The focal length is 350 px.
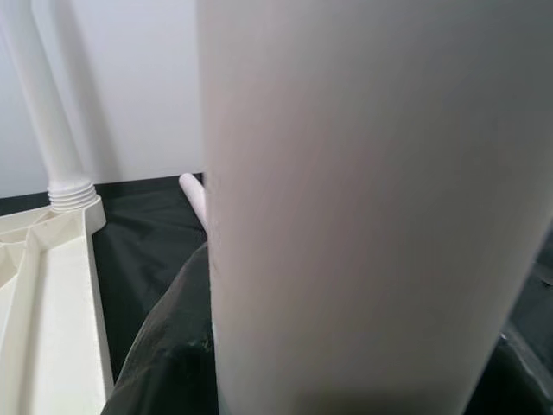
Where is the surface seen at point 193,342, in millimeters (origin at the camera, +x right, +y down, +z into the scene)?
(-15, 24, 61)

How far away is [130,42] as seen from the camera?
496 mm

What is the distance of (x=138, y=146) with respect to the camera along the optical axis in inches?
21.77

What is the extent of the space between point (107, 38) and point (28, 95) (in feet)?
0.487

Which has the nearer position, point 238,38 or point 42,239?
point 238,38

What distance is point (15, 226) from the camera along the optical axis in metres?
0.387

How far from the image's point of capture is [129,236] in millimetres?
411

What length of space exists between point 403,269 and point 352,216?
0.039 ft

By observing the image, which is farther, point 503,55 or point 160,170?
point 160,170

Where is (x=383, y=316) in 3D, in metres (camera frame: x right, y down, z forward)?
(0.017, 0.018, 0.056)

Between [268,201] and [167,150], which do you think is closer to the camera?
[268,201]

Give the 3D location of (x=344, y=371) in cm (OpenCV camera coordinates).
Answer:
(1.2, 2.9, 6.1)

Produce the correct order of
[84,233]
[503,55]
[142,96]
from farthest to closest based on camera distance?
[142,96]
[84,233]
[503,55]

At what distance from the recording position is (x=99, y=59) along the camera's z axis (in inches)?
19.53

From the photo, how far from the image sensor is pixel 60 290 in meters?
0.306

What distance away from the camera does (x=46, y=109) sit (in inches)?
16.01

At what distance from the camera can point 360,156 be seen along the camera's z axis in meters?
0.047

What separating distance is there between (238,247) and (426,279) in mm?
30

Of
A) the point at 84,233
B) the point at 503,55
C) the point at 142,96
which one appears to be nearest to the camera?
the point at 503,55

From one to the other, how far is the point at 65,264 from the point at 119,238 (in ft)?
0.239

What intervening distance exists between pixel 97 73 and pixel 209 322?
0.543m

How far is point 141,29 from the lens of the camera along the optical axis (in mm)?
492

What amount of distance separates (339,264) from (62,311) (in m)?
0.301
